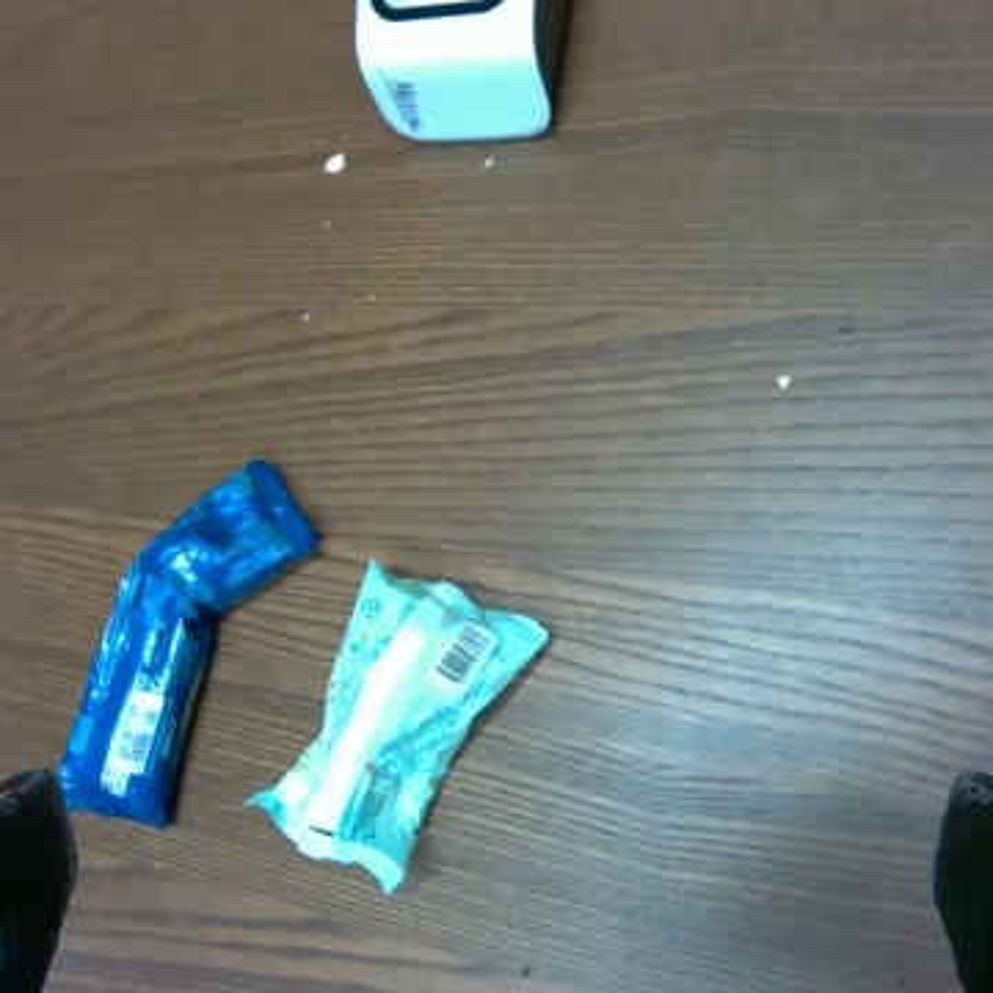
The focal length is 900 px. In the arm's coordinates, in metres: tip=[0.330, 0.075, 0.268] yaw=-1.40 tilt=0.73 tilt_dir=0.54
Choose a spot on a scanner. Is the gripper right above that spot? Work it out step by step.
Scanner: at (459, 67)
Going straight down, the gripper lands at: (717, 744)
Gap right in the image: about -0.097 m
Gap up in the image: about 0.299 m
Image right, in the arm's axes = (cos(yaw), sin(yaw)) = (cos(-1.40), sin(-1.40)) = (0.170, -0.985)
Image up, in the arm's axes = (-sin(yaw), cos(yaw)) = (0.985, 0.170)
Move = gap right * image right + gap up * image up = -0.097 * (0.170, -0.985) + 0.299 * (0.985, 0.170) = (0.278, 0.146) m
Goal = tip + move = (0.330, 0.075) + (0.278, 0.146) = (0.608, 0.221) m
Length of the move = sqrt(0.278^2 + 0.146^2) = 0.314 m
Lined up (within 0.02 m)? 0.314 >= 0.02, so no
